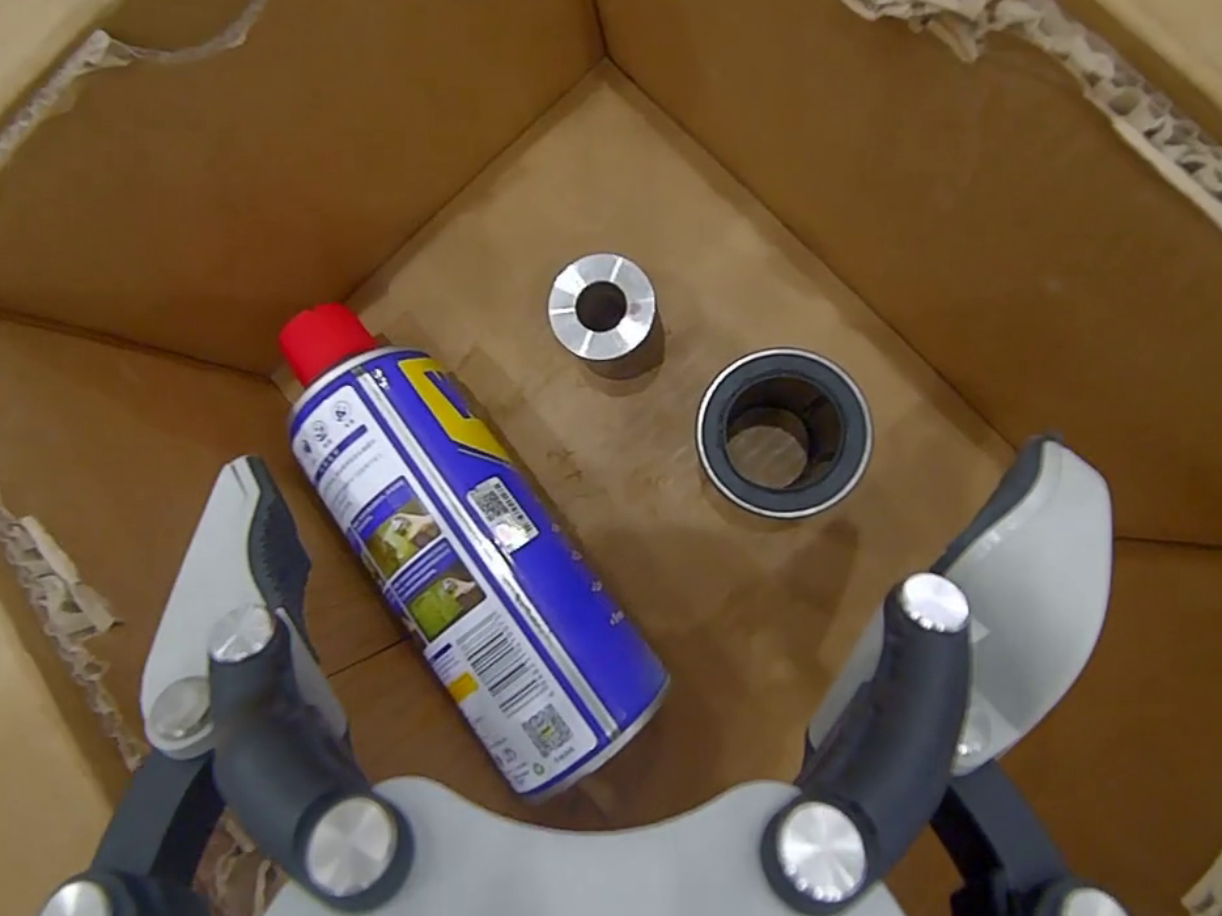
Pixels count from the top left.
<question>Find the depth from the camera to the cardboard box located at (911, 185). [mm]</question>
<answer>171 mm</answer>
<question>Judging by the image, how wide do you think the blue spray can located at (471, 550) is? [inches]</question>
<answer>2.4 in</answer>
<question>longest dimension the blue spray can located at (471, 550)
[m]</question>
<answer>0.195 m</answer>
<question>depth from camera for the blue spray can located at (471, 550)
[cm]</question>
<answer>20.2 cm</answer>
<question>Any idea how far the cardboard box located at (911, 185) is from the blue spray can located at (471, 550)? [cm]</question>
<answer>17.2 cm</answer>
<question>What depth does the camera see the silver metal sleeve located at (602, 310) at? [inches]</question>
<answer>9.0 in</answer>
